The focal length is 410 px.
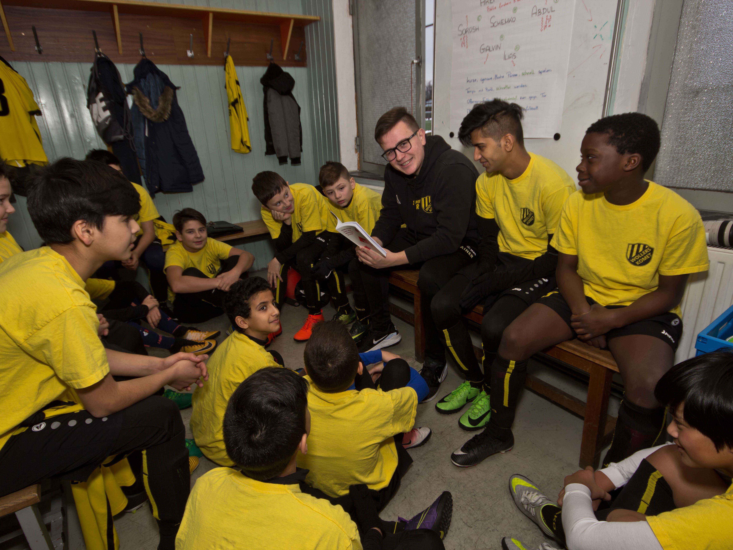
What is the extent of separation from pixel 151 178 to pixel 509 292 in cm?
298

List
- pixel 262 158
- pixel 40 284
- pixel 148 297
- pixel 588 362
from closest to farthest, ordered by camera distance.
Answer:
pixel 40 284
pixel 588 362
pixel 148 297
pixel 262 158

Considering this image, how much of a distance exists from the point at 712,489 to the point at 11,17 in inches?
172

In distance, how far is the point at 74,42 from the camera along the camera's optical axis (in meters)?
3.04

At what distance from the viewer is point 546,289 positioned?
1.81 m

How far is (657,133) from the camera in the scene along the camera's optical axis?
141 cm

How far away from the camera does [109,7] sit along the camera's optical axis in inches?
118

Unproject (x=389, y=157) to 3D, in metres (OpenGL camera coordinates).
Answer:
(0.12, 0.62, -2.18)

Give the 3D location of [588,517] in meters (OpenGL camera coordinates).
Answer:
(0.54, -0.59, -1.00)

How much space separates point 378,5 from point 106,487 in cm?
362

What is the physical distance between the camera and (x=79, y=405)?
1.22 m

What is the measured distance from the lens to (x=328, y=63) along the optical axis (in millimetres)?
3770

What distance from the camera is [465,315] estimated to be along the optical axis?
199 centimetres

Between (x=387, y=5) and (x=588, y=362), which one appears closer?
(x=588, y=362)

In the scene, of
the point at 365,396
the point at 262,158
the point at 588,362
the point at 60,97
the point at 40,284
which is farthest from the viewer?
the point at 262,158

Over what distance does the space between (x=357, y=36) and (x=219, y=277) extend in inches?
96.9

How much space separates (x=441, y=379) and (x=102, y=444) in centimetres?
153

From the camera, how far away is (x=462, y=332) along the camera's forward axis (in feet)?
6.26

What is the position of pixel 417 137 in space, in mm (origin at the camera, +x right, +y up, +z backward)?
(264, 703, -2115)

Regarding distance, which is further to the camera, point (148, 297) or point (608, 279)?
point (148, 297)

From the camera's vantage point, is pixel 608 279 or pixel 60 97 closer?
pixel 608 279

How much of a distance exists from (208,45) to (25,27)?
1.22 m

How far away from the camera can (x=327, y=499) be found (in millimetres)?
1379
